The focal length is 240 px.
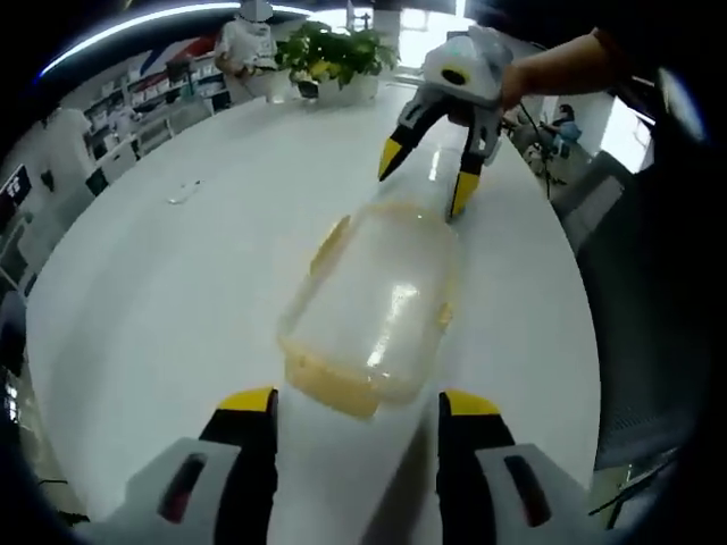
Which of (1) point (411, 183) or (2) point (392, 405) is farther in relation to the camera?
(1) point (411, 183)

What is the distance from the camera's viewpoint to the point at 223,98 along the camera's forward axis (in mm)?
2430

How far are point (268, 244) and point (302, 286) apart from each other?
65 mm

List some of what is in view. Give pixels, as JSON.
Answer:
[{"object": "white round table", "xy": [148, 285]}, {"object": "clear plastic food container", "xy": [369, 307]}]

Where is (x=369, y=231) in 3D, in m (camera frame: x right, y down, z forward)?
(0.009, -0.049, 0.233)

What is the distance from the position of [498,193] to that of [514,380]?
11.08 inches

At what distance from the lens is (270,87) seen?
64.7 centimetres

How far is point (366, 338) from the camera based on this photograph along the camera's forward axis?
0.17 m

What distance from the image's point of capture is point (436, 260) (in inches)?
8.37

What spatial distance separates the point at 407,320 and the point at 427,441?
0.291 ft

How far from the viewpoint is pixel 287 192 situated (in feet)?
0.90

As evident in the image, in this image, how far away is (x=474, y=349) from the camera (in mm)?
162

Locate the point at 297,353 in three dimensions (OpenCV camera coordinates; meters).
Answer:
(-0.044, 0.050, 0.156)

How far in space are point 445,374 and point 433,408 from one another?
0.03 m

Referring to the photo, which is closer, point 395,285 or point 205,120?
point 395,285

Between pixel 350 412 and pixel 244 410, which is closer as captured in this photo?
pixel 244 410

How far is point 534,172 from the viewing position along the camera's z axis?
236.4 centimetres

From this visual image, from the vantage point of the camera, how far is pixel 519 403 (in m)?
0.13
